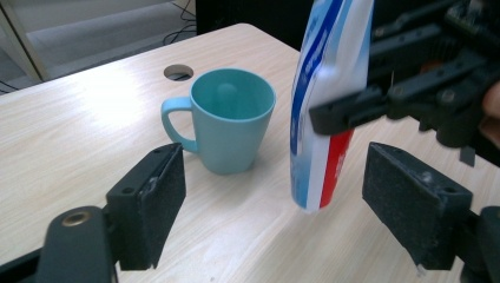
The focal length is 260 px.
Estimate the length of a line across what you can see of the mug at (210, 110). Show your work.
True span ≈ 9.1 cm
Edges: (181, 96), (261, 136)
Span in pixels = √((261 - 181)² + (136 - 96)²) = 89 px
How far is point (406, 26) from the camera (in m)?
0.171
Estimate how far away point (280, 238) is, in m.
0.270
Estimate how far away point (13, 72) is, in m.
1.185
